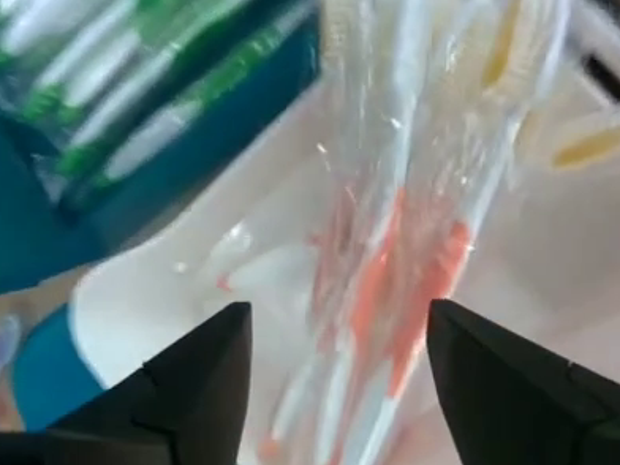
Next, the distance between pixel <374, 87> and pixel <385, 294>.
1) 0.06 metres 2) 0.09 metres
1) 0.06 metres

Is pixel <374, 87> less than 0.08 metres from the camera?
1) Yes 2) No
2) No

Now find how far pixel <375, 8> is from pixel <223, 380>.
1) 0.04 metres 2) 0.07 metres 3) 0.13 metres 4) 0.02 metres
3) 0.13 metres

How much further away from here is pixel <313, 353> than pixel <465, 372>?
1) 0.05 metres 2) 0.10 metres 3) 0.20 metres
2) 0.10 metres

